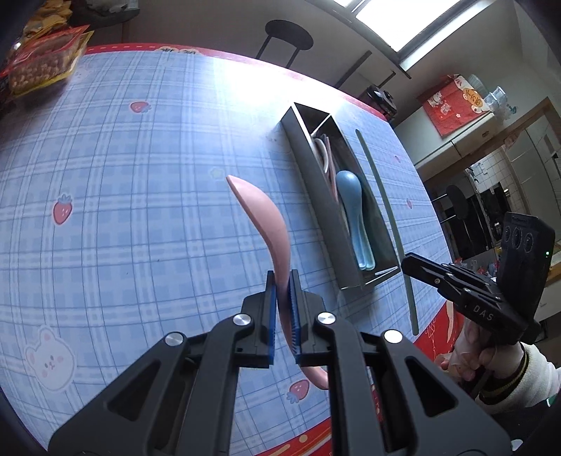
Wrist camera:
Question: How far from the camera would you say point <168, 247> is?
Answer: It's roughly 17.2 cm from the lens.

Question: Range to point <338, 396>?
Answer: I'd say 4.4 cm.

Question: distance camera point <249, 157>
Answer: I'd estimate 25.9 cm.

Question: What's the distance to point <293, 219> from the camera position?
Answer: The depth is 25.6 cm.

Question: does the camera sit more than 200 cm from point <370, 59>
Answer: nope

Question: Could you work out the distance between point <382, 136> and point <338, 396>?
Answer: Looks like 65.7 cm.

